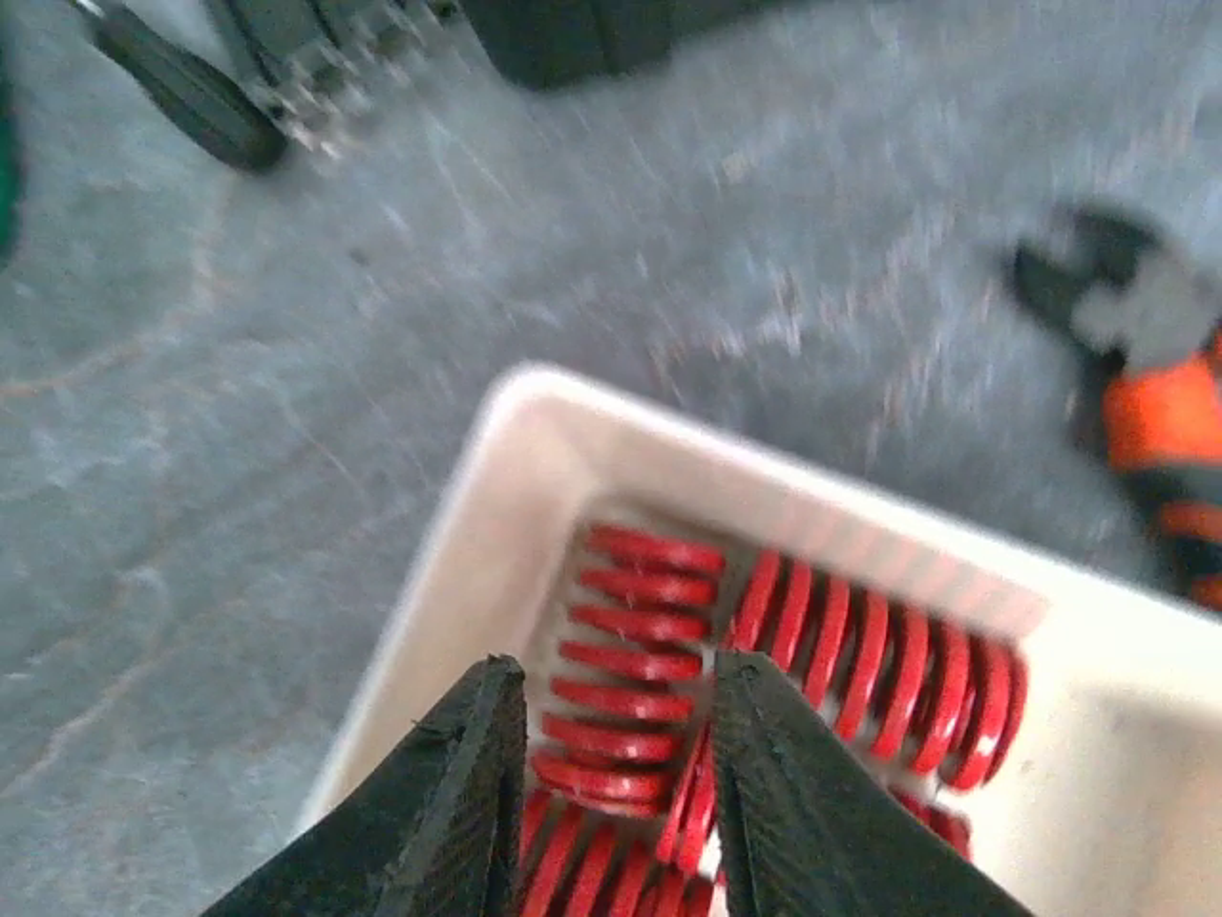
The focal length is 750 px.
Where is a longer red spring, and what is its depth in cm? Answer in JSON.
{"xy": [613, 753], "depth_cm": 14.1}
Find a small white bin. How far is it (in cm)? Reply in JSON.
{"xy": [1096, 822], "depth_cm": 14.9}
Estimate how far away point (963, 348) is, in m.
0.173
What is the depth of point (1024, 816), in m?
0.151
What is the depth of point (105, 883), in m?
0.180
